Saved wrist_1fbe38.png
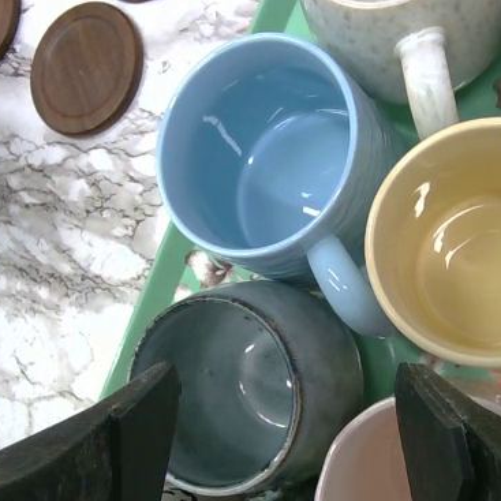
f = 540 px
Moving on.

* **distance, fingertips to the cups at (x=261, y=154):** 18 centimetres.
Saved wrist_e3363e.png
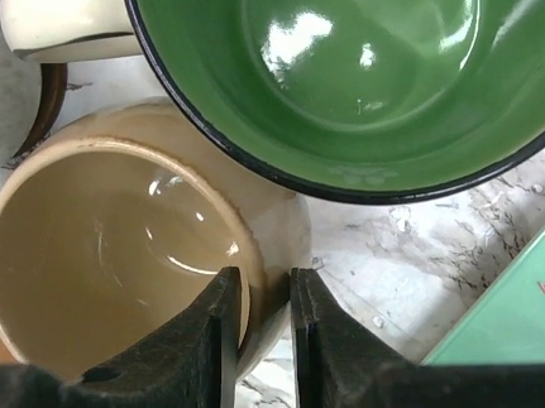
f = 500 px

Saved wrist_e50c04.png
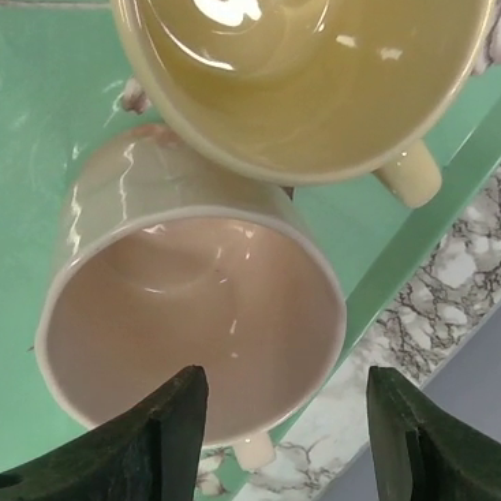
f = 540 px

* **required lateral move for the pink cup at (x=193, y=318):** Left.
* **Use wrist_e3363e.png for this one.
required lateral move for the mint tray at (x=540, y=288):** Right.
